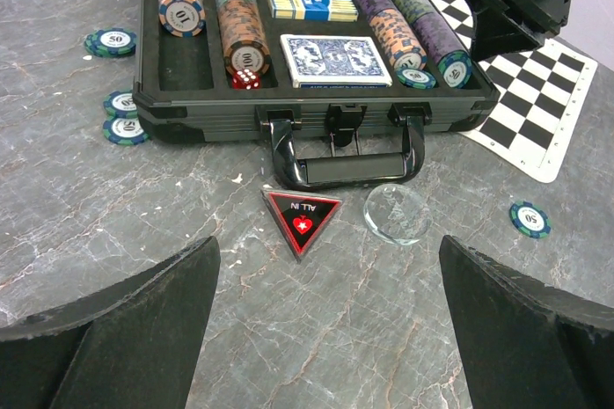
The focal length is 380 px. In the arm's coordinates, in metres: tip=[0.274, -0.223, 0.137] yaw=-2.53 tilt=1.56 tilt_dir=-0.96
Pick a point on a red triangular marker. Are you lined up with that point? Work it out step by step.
Red triangular marker: pixel (302, 211)
Going straight down, the gripper lands at: (295, 348)
Error right in the picture ≈ -0.003 m
Error up in the picture ≈ 0.102 m
Picture right, in the arm's axes = (cos(yaw), sin(yaw)) = (cos(-2.53), sin(-2.53)) = (-0.819, -0.574)
Picture up, in the arm's axes = (-sin(yaw), cos(yaw)) = (0.574, -0.819)
Move = error right · picture right + error up · picture up = -0.003 · (-0.819, -0.574) + 0.102 · (0.574, -0.819) = (0.061, -0.082) m
Goal = tip + move = (0.274, -0.223) + (0.061, -0.082) = (0.335, -0.305) m
Distance to move = √(0.061² + (-0.082)²) = 0.102 m
Lined up (within 0.02 m)? 0.102 ≥ 0.02, so no
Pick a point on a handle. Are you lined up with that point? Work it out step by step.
Handle: pixel (306, 175)
Going straight down, the gripper lands at: (295, 348)
Error right in the picture ≈ -0.003 m
Error up in the picture ≈ 0.129 m
Picture right, in the arm's axes = (cos(yaw), sin(yaw)) = (cos(-2.53), sin(-2.53)) = (-0.819, -0.574)
Picture up, in the arm's axes = (-sin(yaw), cos(yaw)) = (0.574, -0.819)
Move = error right · picture right + error up · picture up = -0.003 · (-0.819, -0.574) + 0.129 · (0.574, -0.819) = (0.077, -0.104) m
Goal = tip + move = (0.274, -0.223) + (0.077, -0.104) = (0.351, -0.327) m
Distance to move = √(0.077² + (-0.104)²) = 0.129 m
Lined up (within 0.02 m)? 0.129 ≥ 0.02, so no
